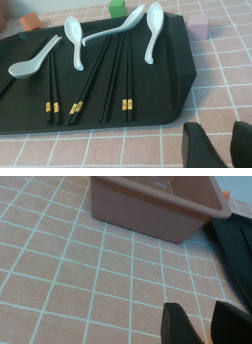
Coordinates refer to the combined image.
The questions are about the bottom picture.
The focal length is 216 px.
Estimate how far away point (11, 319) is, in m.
0.209
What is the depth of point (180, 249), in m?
0.372
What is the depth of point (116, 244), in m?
0.330
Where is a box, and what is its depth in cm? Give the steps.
Pixel: (150, 217)
Edge pixels: (91, 209), (230, 209)
Span in pixels = 230 - 91 = 139 px
True span ~ 20.7 cm
Depth = focal length * true span / span in pixels = 216 * 20.7 / 139 = 32.2 cm
